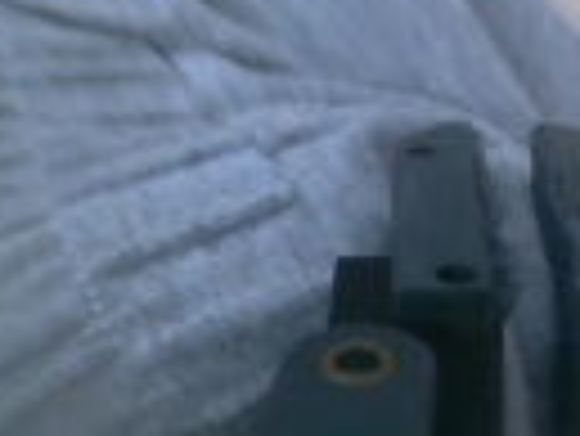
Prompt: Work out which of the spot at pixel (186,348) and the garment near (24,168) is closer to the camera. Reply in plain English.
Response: Of the spot at pixel (186,348) and the garment near (24,168), the one in front from the camera's view is the spot at pixel (186,348).

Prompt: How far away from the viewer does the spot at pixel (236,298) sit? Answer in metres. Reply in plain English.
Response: From where the picture was taken, the spot at pixel (236,298) is about 0.125 metres away.

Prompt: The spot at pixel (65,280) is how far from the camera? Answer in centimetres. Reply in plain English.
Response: The range from the camera to the spot at pixel (65,280) is 13.3 centimetres.

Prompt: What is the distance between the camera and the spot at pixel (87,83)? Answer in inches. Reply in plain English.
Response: The spot at pixel (87,83) is at a depth of 6.3 inches.

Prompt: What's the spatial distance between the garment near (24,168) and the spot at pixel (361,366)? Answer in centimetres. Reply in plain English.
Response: The garment near (24,168) and the spot at pixel (361,366) sit about 8.6 centimetres from each other.

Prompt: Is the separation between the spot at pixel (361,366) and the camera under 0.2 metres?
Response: Yes.

